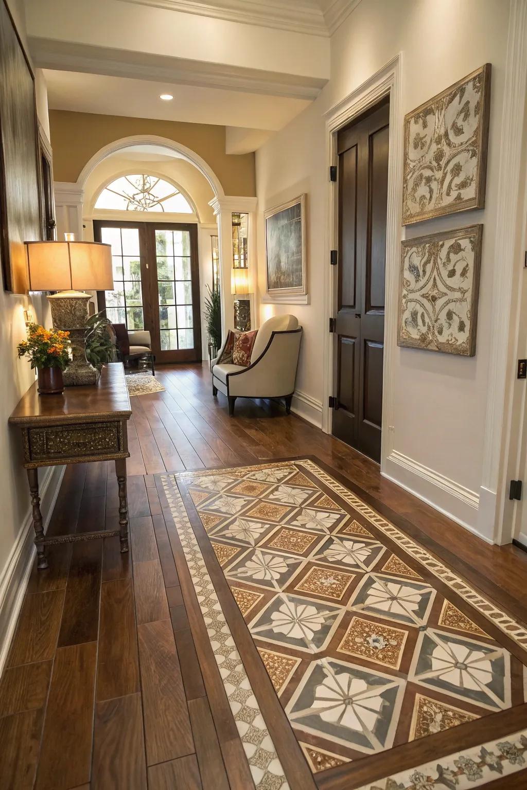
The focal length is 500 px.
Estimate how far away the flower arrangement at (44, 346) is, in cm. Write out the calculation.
Endpoints: (17, 347), (71, 347)
Real size ≈ 26.1 cm
Apparent size = 71 - 17 = 54 px
Depth = focal length · real size / apparent size = 500 · 26.1 / 54 = 241.7 cm
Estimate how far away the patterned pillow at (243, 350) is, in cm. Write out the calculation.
Endpoints: (246, 331), (238, 366)
Real size ≈ 37.0 cm
Apparent size = √((246 - 238)² + (366 - 331)²) = 36 px
Depth = focal length · real size / apparent size = 500 · 37.0 / 36 = 513.9 cm
